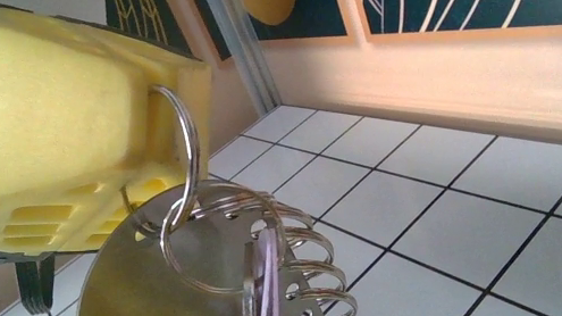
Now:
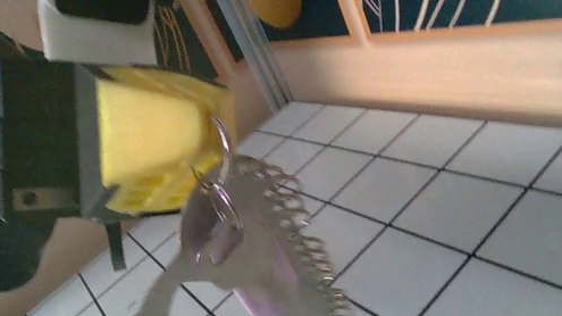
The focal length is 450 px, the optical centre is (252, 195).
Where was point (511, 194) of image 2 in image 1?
[529, 221]
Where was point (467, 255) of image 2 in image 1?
[481, 291]
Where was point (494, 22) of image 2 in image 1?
[511, 25]
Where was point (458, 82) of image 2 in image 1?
[465, 91]
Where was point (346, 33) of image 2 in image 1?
[344, 33]
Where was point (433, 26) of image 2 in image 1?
[441, 28]
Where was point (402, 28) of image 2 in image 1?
[406, 29]
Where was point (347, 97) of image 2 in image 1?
[342, 102]
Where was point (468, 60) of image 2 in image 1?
[479, 67]
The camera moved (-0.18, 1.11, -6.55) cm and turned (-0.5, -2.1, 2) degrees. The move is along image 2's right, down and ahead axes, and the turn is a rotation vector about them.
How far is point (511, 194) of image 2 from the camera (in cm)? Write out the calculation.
Same point in image 1: (529, 221)
Lens distortion: small
With the camera's turn undone = (529, 221) rotated by (0.5, 2.1, -2) degrees = (553, 207)
Parallax in x = 553 − 511 = 42 px
Pixels from centre = 553 − 252 = 301 px
Depth = (focal length × move right − pixels from centre × move ahead) ÷ parallax = (450 × (-0.18) − 301 × (-6.55)) ÷ 42 = (-81 − (-1971.55)) ÷ 42 = 1890.55 ÷ 42 = 45.0 cm
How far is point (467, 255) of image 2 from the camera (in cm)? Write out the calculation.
Same point in image 1: (481, 291)
Lens distortion: small
With the camera's turn undone = (481, 291) rotated by (0.5, 2.1, -2) degrees = (505, 280)
Parallax in x = 505 − 467 = 38 px
Pixels from centre = 505 − 252 = 253 px
Depth = (focal length × move right − pixels from centre × move ahead) ÷ parallax = (450 × (-0.18) − 253 × (-6.55)) ÷ 38 = (-81 − (-1657.15)) ÷ 38 = 1576.15 ÷ 38 = 41.5 cm
